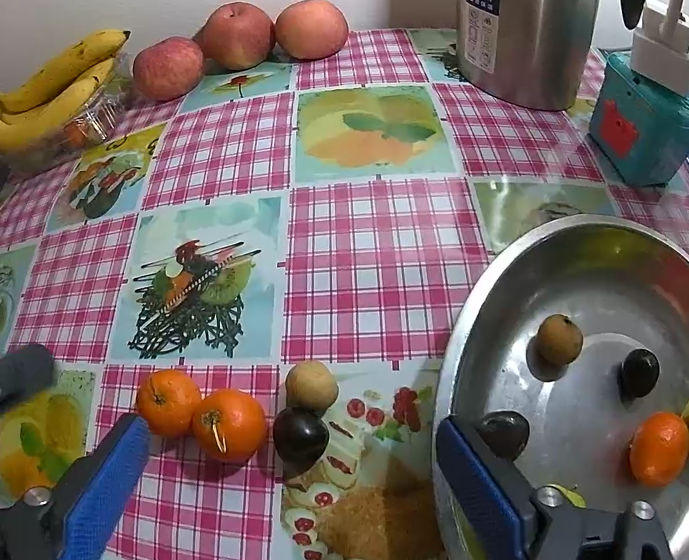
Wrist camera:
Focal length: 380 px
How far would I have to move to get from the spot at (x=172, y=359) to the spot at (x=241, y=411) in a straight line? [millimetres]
72 millimeters.
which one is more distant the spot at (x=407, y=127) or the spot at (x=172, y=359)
The spot at (x=407, y=127).
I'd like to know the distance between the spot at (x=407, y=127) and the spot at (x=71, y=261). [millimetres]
294 millimeters.
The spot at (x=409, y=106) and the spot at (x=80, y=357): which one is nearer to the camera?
The spot at (x=80, y=357).
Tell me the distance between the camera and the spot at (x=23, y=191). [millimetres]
320 millimeters.
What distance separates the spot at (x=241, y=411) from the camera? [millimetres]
162 millimeters.
